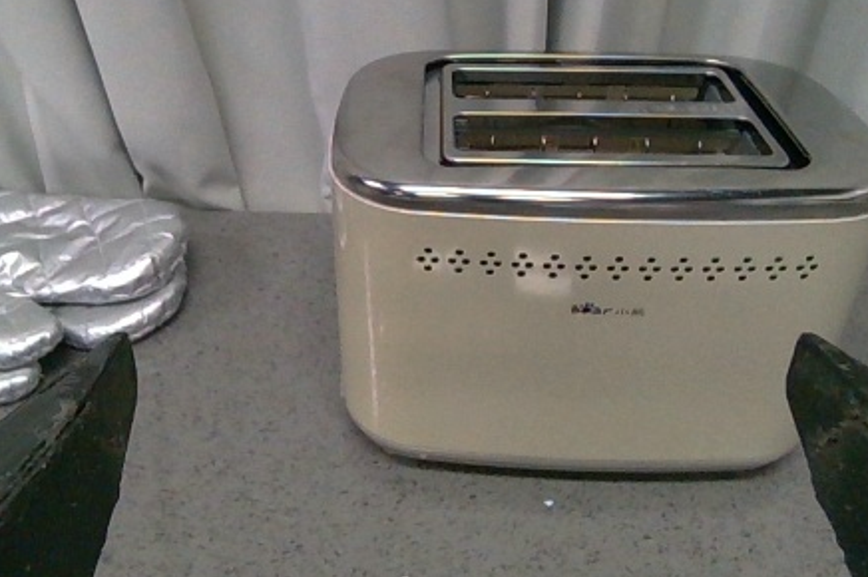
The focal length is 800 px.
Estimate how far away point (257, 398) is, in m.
0.467
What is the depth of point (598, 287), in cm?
33.9
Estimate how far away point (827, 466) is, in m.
0.092
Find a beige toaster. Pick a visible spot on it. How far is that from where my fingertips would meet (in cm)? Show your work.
Where the fingertips would meet: pixel (443, 354), depth: about 10.0 cm
Beige toaster: pixel (590, 247), depth: about 32.8 cm
Ahead = object depth - fingertip depth = 32.8 - 10.0 = 22.8 cm
Right of the fingertips: about 7.8 cm
Down from the fingertips: about 0.7 cm
Straight-line distance = sqrt(ahead^2 + right^2 + down^2) = sqrt(22.8^2 + 7.8^2 + 0.7^2) = 24.1 cm
